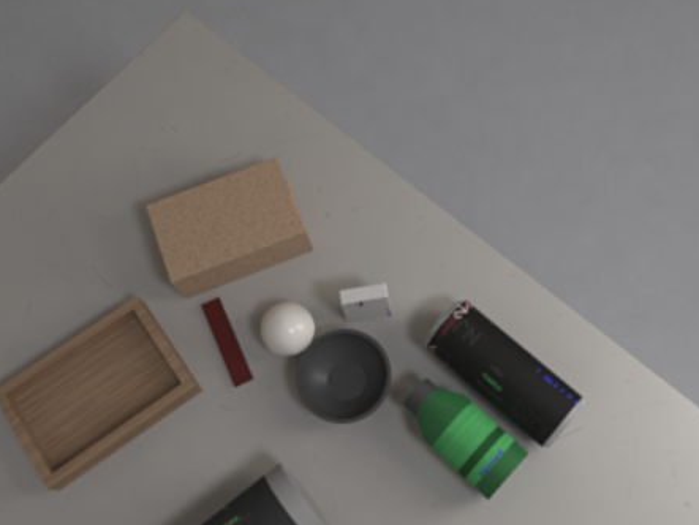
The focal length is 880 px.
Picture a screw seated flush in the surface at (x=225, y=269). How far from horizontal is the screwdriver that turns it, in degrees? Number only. 1
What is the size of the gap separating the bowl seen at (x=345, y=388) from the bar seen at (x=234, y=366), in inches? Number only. 1.8
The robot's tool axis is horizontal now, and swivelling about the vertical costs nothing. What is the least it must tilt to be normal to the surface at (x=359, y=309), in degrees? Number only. 1
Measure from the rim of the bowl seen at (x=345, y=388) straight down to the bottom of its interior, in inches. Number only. 0.9
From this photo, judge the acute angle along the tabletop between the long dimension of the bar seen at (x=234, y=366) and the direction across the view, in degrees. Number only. 66
